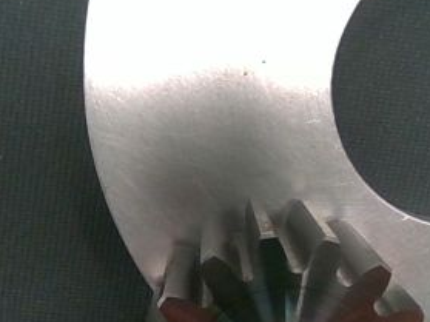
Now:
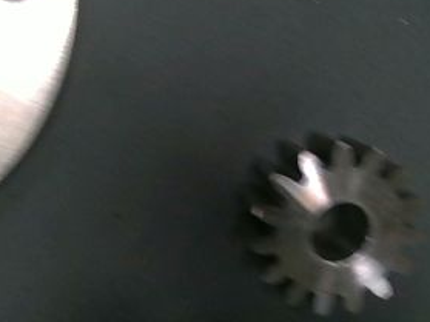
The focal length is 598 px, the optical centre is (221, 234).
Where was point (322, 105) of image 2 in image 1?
out of view
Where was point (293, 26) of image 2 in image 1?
out of view
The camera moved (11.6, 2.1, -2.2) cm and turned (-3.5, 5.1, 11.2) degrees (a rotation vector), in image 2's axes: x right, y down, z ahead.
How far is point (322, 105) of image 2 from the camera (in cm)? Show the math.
In image 1: out of view, so can't triangulate
Estimated depth ≈ 15.4 cm
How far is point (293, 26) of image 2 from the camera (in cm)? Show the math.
In image 1: out of view, so can't triangulate
Estimated depth ≈ 14.7 cm
